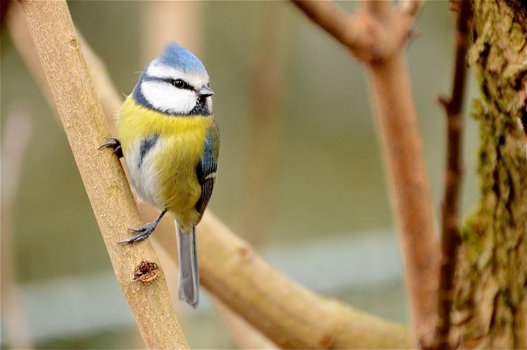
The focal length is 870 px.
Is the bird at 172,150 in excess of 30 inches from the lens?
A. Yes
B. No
B
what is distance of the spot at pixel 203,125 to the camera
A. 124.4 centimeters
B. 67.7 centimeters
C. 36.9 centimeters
C
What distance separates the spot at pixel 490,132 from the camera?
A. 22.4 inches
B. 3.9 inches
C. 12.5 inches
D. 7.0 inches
C
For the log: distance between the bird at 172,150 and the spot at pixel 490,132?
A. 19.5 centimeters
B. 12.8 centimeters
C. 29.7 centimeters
B
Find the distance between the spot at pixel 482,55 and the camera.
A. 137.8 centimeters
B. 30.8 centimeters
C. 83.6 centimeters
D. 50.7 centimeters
B
